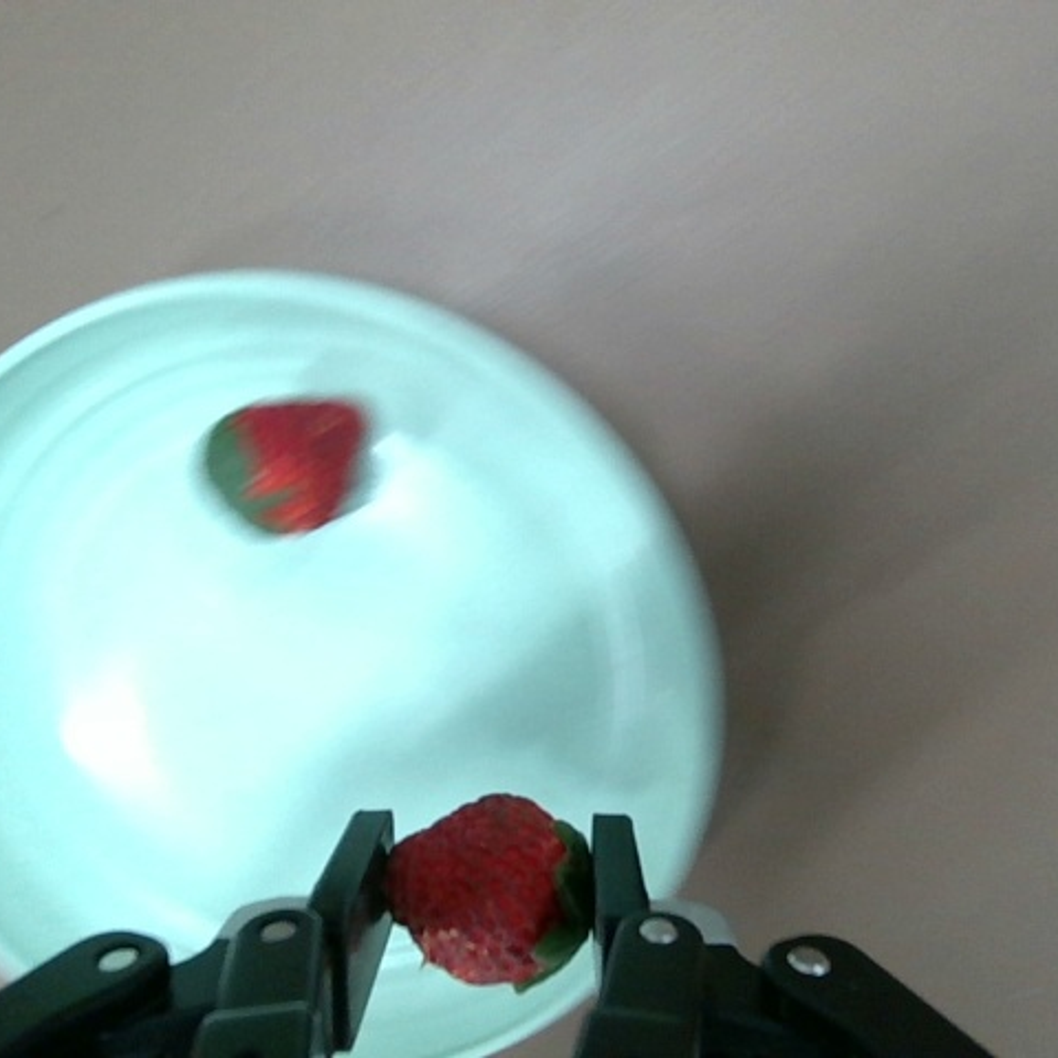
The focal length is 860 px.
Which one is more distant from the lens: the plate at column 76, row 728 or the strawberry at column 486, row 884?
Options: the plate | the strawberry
the plate
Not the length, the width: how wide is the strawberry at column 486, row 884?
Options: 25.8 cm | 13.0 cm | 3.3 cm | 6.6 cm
3.3 cm
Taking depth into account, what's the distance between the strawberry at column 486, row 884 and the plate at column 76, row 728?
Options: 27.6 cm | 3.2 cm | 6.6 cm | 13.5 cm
13.5 cm
